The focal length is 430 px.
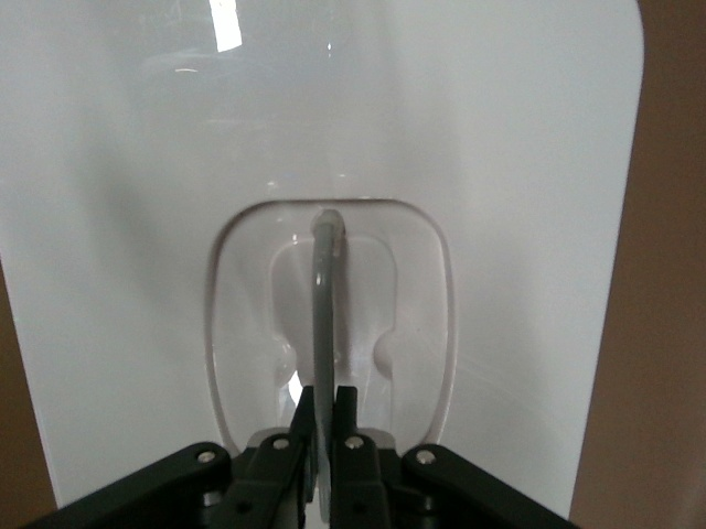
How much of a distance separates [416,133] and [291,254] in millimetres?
72

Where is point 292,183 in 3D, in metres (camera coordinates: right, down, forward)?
(-0.027, -0.036, 0.181)

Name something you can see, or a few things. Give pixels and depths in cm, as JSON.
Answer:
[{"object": "thin grey handle", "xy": [322, 298], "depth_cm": 14.7}]

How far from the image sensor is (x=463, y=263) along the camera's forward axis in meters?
0.191

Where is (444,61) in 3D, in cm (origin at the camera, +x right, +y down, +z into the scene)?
(3.7, -8.7, 17.8)

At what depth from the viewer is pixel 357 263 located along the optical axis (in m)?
0.184

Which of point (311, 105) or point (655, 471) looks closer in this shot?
point (311, 105)

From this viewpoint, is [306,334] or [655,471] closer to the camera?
[306,334]

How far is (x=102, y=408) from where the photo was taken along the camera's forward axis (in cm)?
19.2

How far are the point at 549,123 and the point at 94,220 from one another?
20.3cm

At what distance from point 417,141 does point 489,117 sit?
4.1cm

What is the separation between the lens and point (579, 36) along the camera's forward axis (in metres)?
0.186

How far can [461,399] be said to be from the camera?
0.203 meters

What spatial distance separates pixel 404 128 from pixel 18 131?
0.149 metres

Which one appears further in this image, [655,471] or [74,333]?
[655,471]

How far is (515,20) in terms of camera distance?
7.09 inches

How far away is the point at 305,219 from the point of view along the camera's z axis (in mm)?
180

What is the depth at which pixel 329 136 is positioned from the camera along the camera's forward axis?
17.5 centimetres
